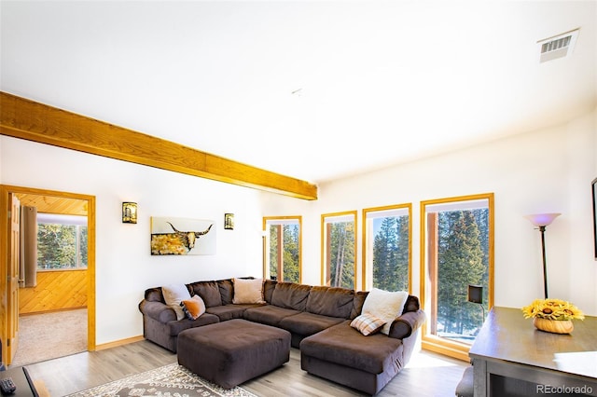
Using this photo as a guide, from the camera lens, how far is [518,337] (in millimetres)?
2082

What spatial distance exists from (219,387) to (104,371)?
1.43m

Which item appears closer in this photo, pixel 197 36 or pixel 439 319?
pixel 197 36

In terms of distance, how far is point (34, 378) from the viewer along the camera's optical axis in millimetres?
3412

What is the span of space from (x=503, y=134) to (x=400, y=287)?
8.34 feet

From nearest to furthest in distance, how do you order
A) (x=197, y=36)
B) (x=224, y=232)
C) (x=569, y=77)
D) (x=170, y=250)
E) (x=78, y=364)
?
1. (x=197, y=36)
2. (x=569, y=77)
3. (x=78, y=364)
4. (x=170, y=250)
5. (x=224, y=232)

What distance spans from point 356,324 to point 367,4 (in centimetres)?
336

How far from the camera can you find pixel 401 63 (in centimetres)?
219

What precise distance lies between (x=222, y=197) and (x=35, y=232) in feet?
12.4

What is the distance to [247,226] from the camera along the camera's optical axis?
6715 millimetres

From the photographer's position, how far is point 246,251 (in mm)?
6637

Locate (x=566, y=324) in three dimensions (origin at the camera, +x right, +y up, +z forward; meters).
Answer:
(1.77, -0.84, 2.13)

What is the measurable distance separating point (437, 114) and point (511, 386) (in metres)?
2.23

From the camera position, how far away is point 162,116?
300 cm

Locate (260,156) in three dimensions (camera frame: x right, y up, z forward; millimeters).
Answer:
(-510, 572, 4344)

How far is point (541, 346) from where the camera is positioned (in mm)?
1892

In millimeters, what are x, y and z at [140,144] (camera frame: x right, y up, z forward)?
(-1652, 560, 3365)

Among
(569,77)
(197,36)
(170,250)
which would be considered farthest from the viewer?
(170,250)

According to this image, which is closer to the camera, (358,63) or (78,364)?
(358,63)

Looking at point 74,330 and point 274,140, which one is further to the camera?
point 74,330

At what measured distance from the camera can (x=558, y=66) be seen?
2281mm

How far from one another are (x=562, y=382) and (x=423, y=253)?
3124 millimetres

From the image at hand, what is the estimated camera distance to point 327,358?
3.32 m
